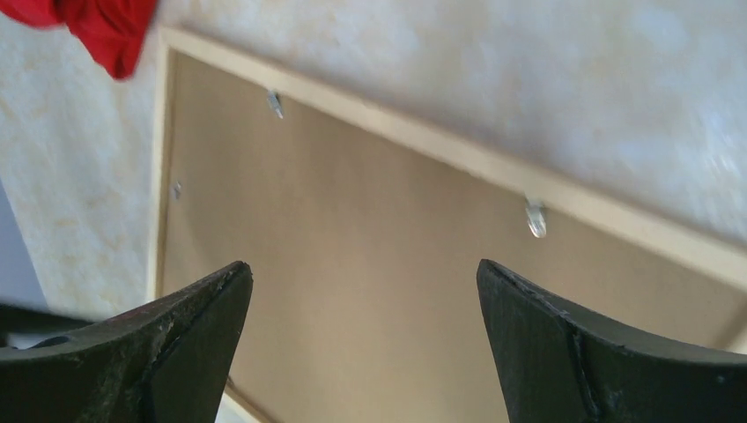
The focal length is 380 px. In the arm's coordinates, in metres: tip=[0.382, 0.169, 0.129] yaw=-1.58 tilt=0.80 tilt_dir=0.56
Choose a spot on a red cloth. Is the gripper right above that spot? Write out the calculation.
Red cloth: pixel (107, 22)
Going straight down, the gripper lands at: (452, 213)
Error right in the picture: about -0.287 m
Error up in the picture: about 0.138 m
Picture right, in the arm's axes = (cos(yaw), sin(yaw)) = (cos(-1.58), sin(-1.58)) = (-0.009, -1.000)
Picture up, in the arm's axes = (-sin(yaw), cos(yaw)) = (1.000, -0.009)
Move = error right * picture right + error up * picture up = -0.287 * (-0.009, -1.000) + 0.138 * (1.000, -0.009) = (0.141, 0.286) m
Target = tip + move = (0.382, 0.169) + (0.141, 0.286) = (0.523, 0.455) m
Length of the move = sqrt(0.141^2 + 0.286^2) = 0.319 m
Lined up (within 0.02 m)? 0.319 >= 0.02, so no
